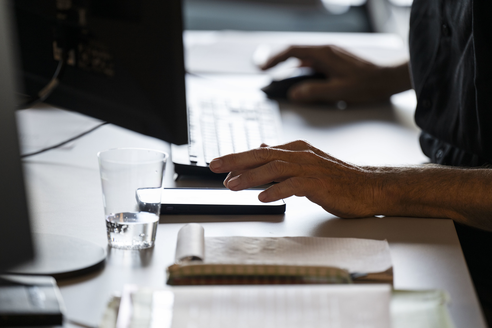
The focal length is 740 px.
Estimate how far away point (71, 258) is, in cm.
67.4
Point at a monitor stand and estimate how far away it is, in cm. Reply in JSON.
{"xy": [61, 257], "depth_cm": 67.5}
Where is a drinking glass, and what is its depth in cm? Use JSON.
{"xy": [132, 195], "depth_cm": 69.7}
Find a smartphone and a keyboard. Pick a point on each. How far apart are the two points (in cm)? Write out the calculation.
Smartphone: pixel (216, 202), depth ~ 79.8 cm
Keyboard: pixel (225, 131), depth ~ 103.7 cm
Gap across the image ~ 8.8 cm
Depth gap = 103.7 - 79.8 = 23.9 cm
Straight-line distance = sqrt(gap across the image**2 + depth gap**2) = sqrt(8.8**2 + 23.9**2) = 25.5 cm
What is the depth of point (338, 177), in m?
0.818
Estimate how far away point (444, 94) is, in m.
1.065
